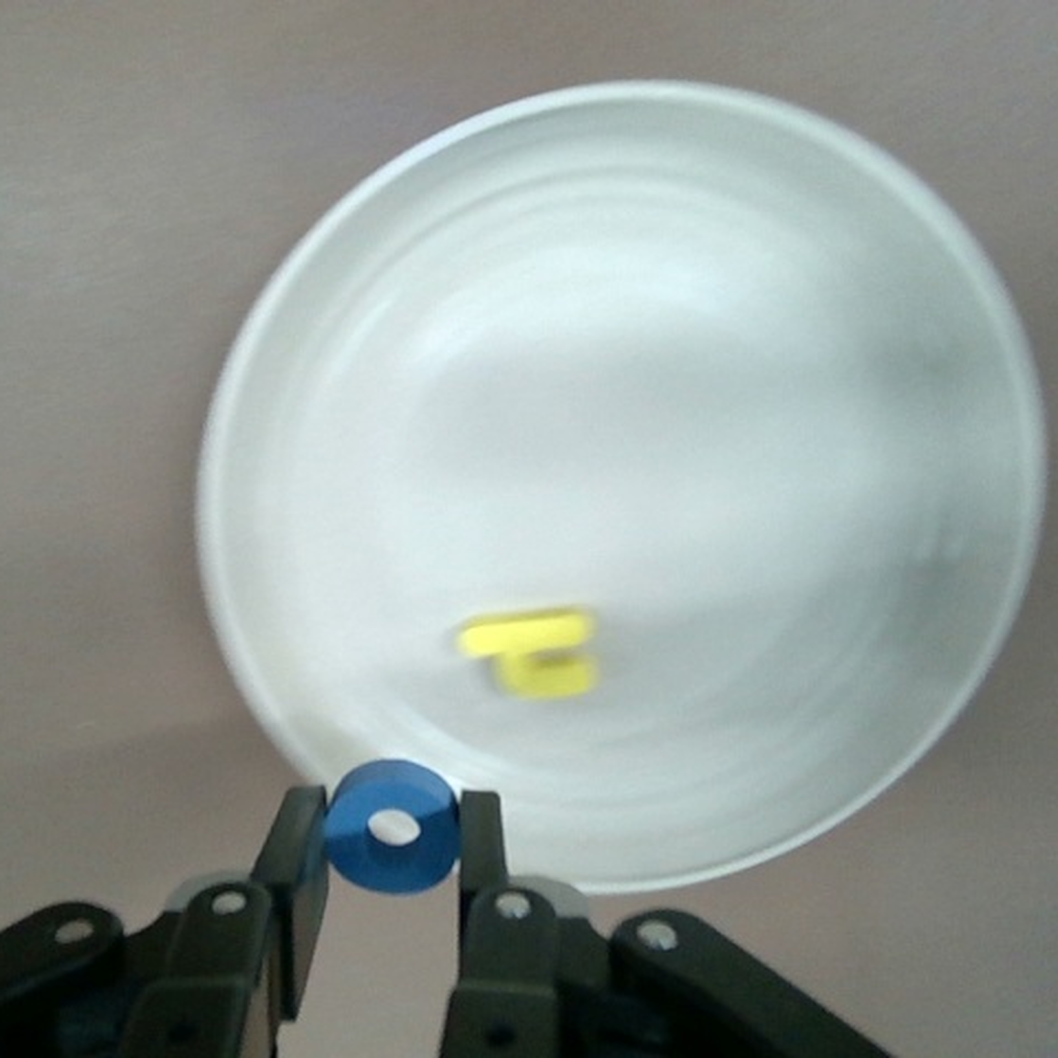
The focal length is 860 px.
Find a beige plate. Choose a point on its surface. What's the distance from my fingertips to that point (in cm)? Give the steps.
Where the fingertips would meet: pixel (396, 843), depth ≈ 16.4 cm
Beige plate: pixel (732, 329), depth ≈ 21.2 cm
Ahead = object depth - fingertip depth = 21.2 - 16.4 = 4.8 cm
Right of the fingertips ≈ 8.0 cm
Down from the fingertips ≈ -11.0 cm
Straight-line distance = sqrt(ahead^2 + right^2 + down^2) = sqrt(4.8^2 + 8.0^2 + (-11.0)^2) = 14.4 cm
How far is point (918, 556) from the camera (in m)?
0.22
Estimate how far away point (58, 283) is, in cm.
21.3
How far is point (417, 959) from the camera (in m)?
0.27
